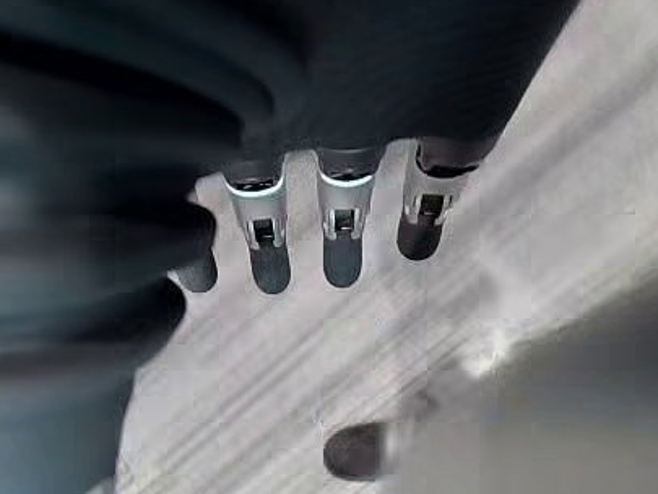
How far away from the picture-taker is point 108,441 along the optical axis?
0.215 ft

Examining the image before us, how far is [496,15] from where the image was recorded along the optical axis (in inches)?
2.94

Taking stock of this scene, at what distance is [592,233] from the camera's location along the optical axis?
0.57 m

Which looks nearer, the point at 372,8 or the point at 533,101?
the point at 372,8

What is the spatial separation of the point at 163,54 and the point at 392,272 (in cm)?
57.0

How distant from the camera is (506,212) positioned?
23.29 inches

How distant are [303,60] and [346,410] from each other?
58.9 cm

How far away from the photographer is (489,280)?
0.59 m

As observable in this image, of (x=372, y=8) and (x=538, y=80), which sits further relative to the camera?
(x=538, y=80)

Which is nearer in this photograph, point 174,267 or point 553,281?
point 174,267

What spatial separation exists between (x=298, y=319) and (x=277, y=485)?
21.9cm

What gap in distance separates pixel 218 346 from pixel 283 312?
10.4 cm

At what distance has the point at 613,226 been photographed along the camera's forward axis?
56.8 centimetres

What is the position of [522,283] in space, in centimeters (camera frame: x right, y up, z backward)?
(21.2, -4.2, -58.0)

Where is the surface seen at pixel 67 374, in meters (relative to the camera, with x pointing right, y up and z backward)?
(-0.028, -0.014, -0.052)

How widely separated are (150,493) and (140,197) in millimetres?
759

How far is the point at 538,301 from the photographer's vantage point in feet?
1.88

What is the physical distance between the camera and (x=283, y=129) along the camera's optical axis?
0.240ft

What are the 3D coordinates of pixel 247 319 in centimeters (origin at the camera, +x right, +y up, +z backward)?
(-10.5, -9.3, -65.1)

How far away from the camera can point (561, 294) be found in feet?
1.87

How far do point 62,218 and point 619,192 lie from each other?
0.62 m
